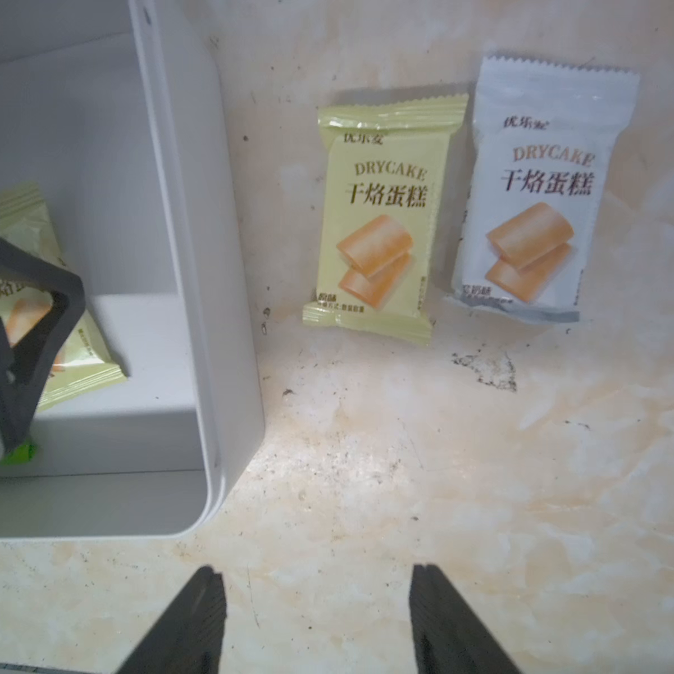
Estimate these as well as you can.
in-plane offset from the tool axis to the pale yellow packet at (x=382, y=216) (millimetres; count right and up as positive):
[23, 66]
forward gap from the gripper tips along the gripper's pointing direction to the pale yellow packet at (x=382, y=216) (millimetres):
89
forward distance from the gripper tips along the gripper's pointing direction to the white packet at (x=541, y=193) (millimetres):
84
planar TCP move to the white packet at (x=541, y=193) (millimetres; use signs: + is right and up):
[79, 74]
